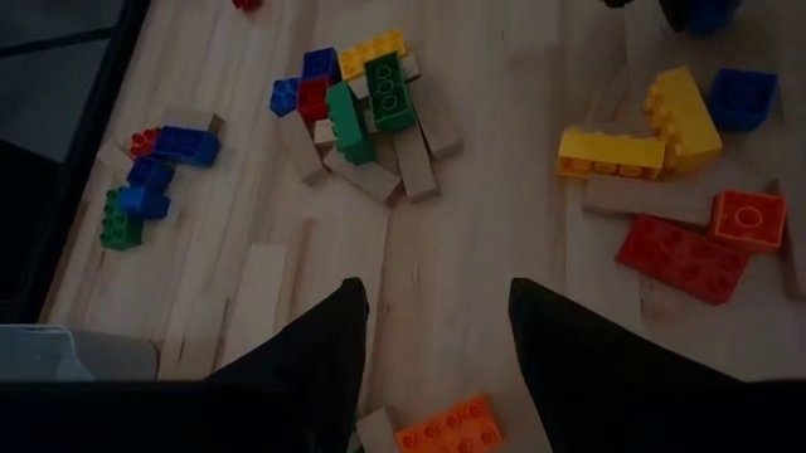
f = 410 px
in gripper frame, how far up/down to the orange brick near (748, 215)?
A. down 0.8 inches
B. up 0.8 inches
A

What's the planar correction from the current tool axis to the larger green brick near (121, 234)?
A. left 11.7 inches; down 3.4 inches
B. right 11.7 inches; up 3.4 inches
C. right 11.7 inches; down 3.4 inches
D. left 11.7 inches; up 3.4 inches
A

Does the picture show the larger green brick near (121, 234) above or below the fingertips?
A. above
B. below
A

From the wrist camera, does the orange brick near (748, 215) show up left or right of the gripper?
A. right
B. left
A

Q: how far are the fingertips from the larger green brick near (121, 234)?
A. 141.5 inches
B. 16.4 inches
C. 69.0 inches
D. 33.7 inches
B

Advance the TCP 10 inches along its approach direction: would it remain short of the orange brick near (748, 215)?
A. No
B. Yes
A

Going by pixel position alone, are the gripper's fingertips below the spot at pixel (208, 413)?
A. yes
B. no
B

